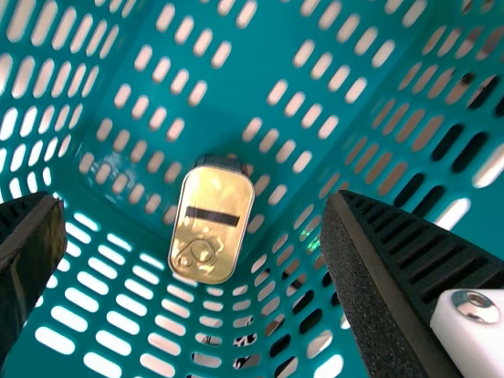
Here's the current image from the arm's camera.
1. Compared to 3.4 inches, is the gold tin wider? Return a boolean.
false
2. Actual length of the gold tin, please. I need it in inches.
I make the gold tin about 4.2 inches.
